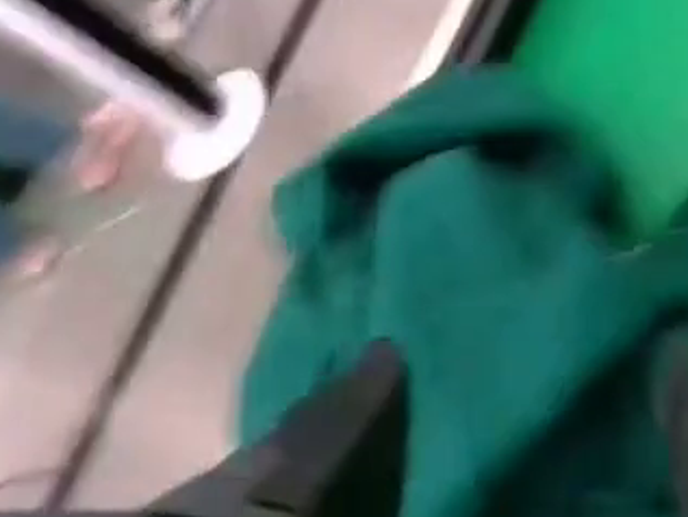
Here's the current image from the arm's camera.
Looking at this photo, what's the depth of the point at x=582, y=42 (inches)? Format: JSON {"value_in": 11.1}
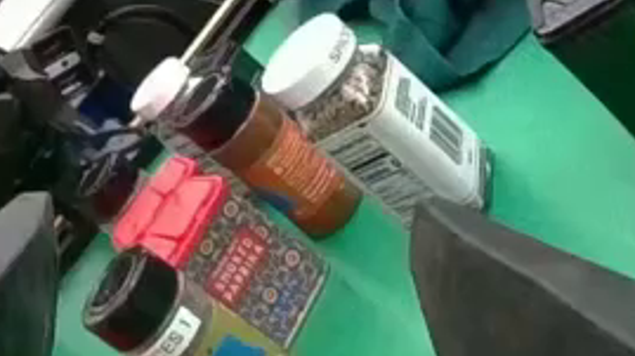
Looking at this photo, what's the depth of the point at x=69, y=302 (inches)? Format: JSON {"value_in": 26.8}
